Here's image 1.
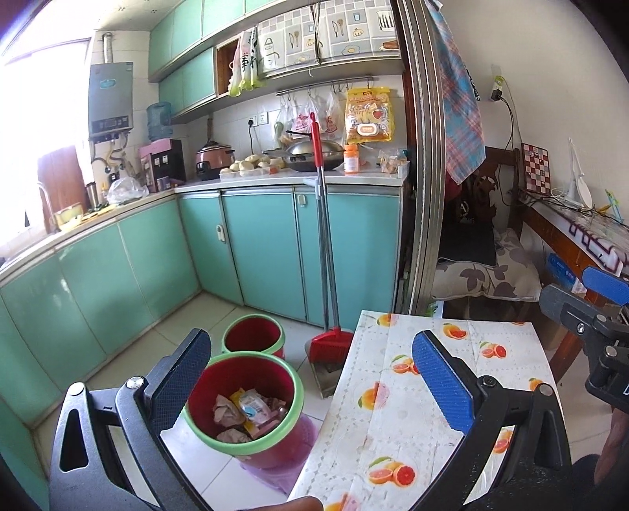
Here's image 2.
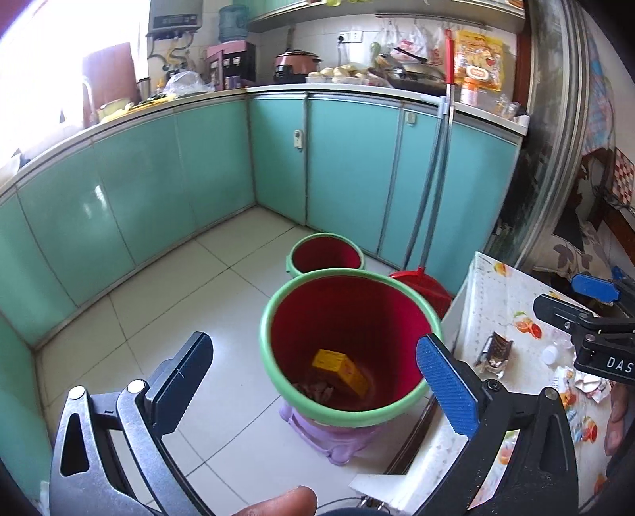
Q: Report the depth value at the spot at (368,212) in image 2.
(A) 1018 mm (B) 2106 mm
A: (A) 1018 mm
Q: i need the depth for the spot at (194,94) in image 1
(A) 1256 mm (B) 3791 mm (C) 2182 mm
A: (A) 1256 mm
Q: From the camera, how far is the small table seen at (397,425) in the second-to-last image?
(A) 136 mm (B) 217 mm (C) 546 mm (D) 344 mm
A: (D) 344 mm
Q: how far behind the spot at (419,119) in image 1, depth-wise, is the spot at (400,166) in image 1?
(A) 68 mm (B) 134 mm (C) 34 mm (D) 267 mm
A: (D) 267 mm
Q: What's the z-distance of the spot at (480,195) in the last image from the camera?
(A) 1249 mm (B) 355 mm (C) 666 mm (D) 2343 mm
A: (C) 666 mm
